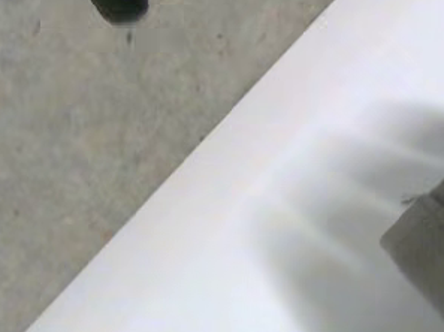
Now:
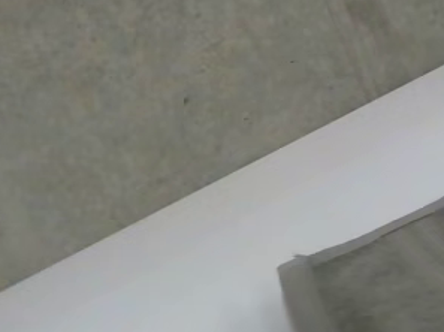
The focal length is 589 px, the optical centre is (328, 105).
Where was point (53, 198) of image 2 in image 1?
out of view
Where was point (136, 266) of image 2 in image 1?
[143, 286]
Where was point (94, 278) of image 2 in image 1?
[92, 322]
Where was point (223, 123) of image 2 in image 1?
[191, 51]
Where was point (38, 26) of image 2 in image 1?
out of view
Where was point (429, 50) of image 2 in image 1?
out of view
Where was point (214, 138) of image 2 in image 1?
[187, 75]
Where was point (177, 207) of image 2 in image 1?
[172, 183]
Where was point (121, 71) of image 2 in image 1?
[20, 26]
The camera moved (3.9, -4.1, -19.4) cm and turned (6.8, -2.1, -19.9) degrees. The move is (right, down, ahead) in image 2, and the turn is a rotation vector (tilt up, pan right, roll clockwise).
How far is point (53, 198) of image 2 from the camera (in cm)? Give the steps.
In image 1: out of view, so can't triangulate
Depth by eye ≈ 63.6 cm
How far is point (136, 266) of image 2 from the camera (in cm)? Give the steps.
In image 1: (143, 286)
Lens distortion: small
Corrected for the turn = (143, 286) rotated by (-6.8, 2.1, 19.9) degrees = (96, 288)
Shift in x = 96 − 136 = -40 px
Pixels from centre = 96 − 328 = -232 px
Depth = (focal length × move right − pixels from centre × move ahead) / shift = (589 × 3.9 − (-232) × (-19.4)) / (-40) = (2297.1 − 4500.8) / (-40) = -2203.7 / (-40) = 55.1 cm
